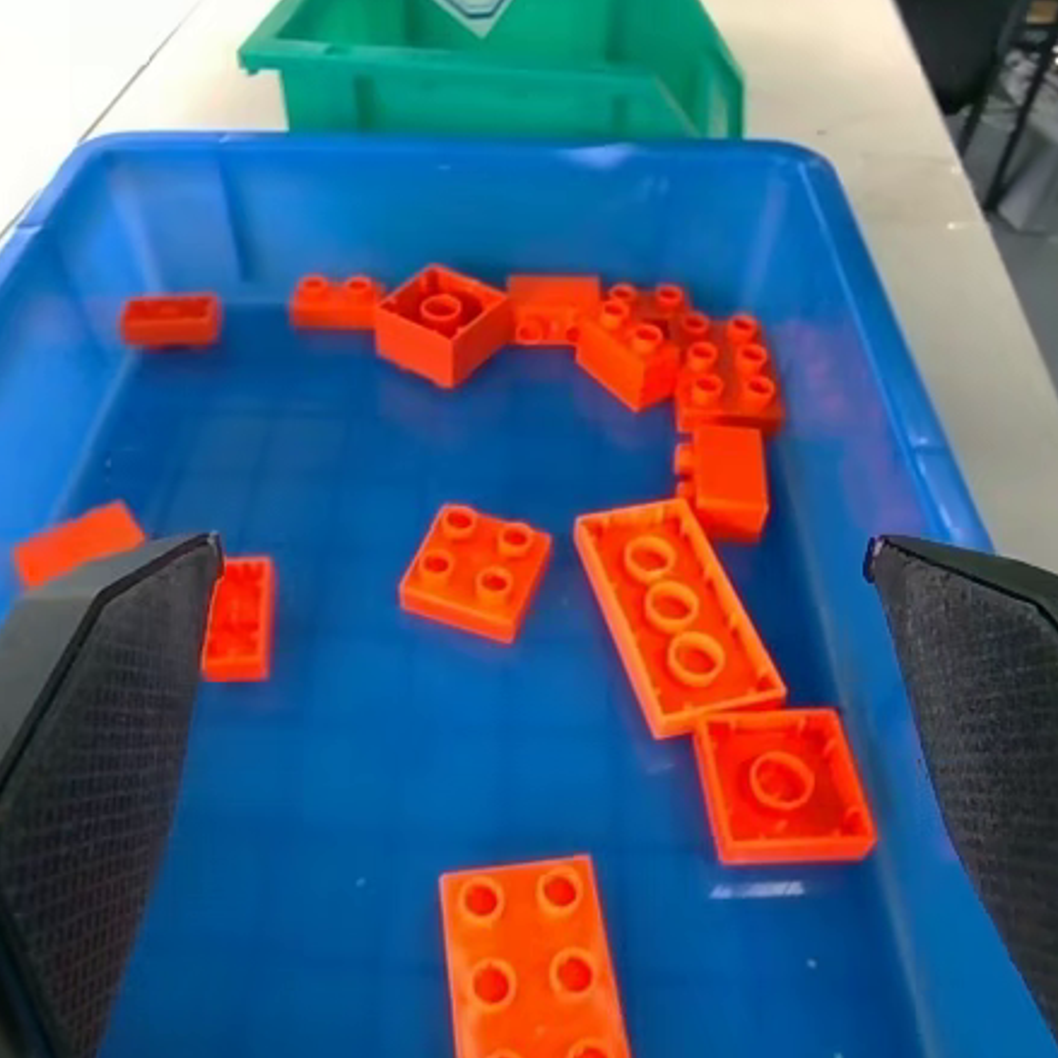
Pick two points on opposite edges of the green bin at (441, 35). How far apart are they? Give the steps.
True span ≈ 16.5 cm
Edge pixels: (254, 31), (722, 43)
Span in the image = √((722 - 254)² + (43 - 31)²) = 468 px
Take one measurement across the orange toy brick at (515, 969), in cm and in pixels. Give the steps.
True span ≈ 2.9 cm
Edge pixels: (450, 976), (610, 960)
Span in the image = √((610 - 450)² + (976 - 960)²) = 161 px
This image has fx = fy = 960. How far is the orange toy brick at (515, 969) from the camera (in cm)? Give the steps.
Distance = focal length × true span / span in the image = 960 × 2.9 / 161 = 17.3 cm
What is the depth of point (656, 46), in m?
0.393
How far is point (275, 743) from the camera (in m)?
0.216
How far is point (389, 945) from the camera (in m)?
0.188
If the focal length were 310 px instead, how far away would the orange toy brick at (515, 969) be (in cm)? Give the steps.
Distance = focal length × true span / span in the image = 310 × 2.9 / 161 = 5.6 cm
